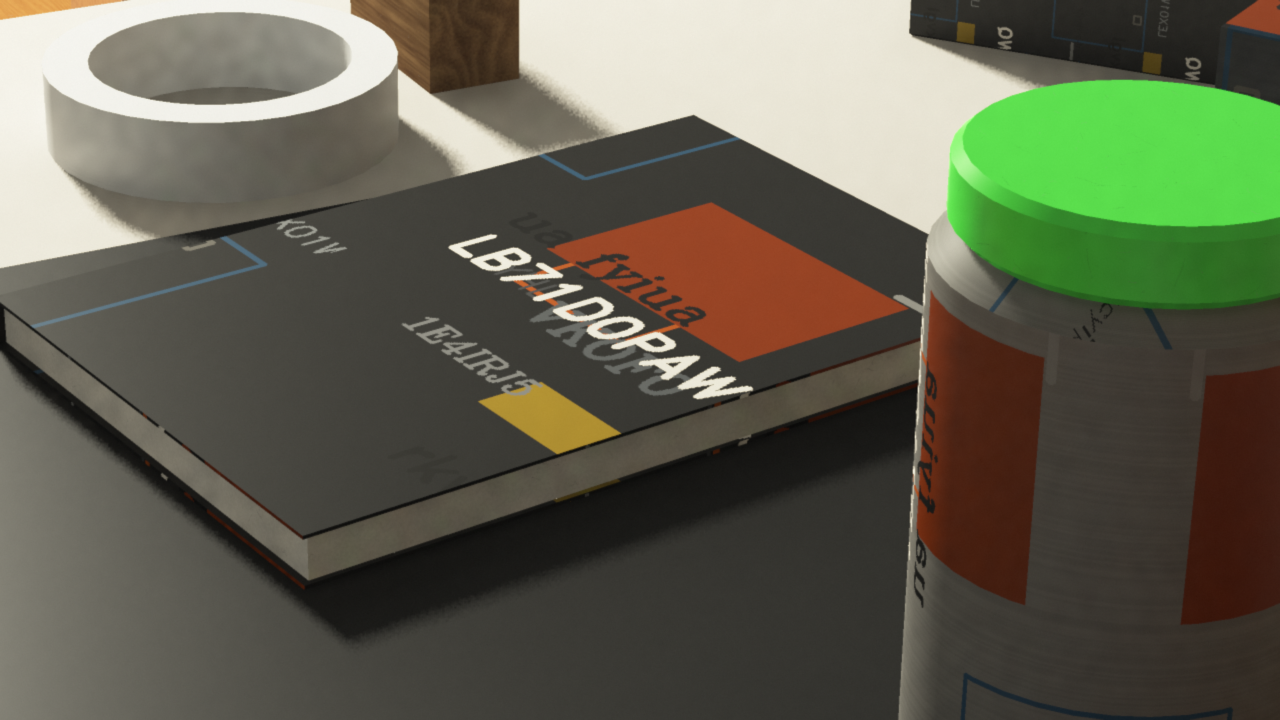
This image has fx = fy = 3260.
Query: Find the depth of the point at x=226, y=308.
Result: approximately 808 millimeters
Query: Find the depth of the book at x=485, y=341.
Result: approximately 793 millimeters
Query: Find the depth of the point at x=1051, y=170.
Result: approximately 553 millimeters
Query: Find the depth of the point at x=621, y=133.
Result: approximately 916 millimeters
